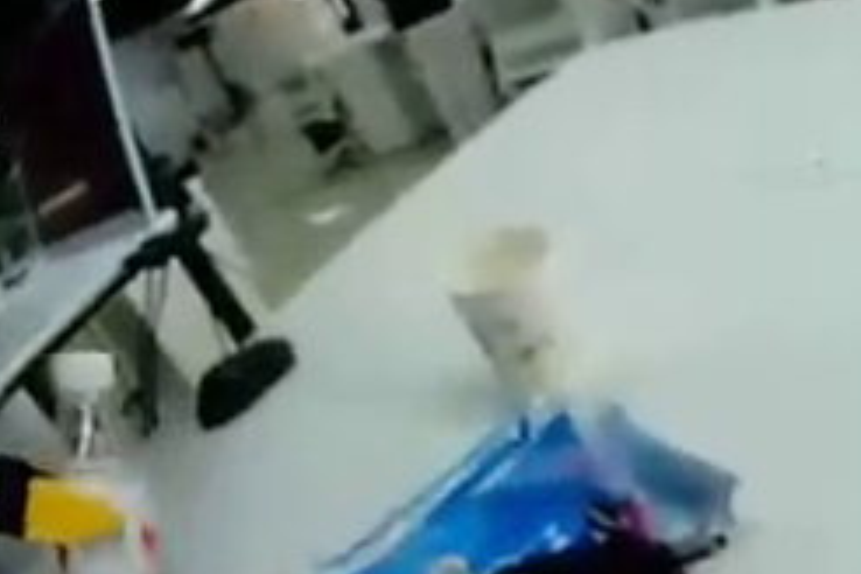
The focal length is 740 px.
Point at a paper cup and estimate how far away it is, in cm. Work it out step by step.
Pixel: (498, 295)
Edges: (463, 321), (549, 310)
Span in pixels = √((549 - 463)² + (321 - 310)²) = 87 px
Physical span ≈ 4.6 cm
Distance from the camera = focal length × physical span / span in pixels = 740 × 4.6 / 87 = 39.1 cm
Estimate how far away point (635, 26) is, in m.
2.863
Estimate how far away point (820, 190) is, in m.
0.489
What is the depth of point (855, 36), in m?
0.745
